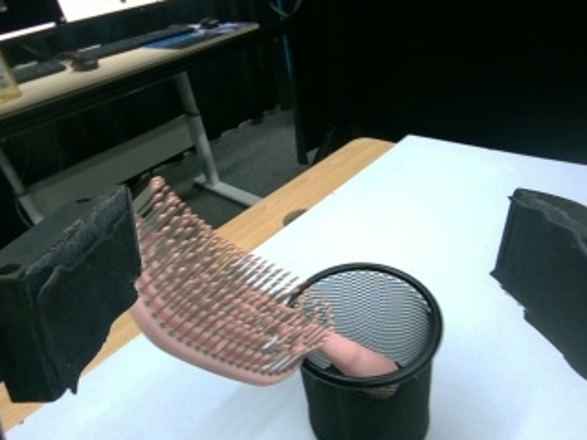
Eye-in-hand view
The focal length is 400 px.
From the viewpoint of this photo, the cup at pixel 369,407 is 21 centimetres away.
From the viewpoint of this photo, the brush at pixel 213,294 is 17 centimetres away.
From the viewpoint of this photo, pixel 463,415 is 27 centimetres away.
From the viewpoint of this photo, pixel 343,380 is 20 centimetres away.
